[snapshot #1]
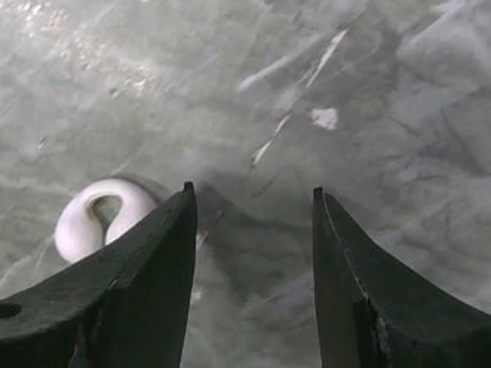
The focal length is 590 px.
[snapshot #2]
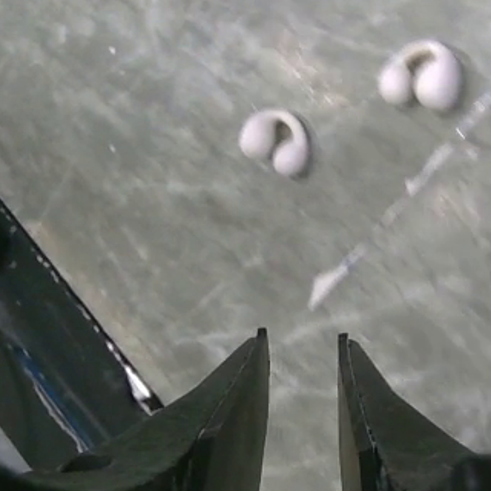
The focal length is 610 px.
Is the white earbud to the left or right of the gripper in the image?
right
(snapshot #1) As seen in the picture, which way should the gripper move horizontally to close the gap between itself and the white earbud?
left
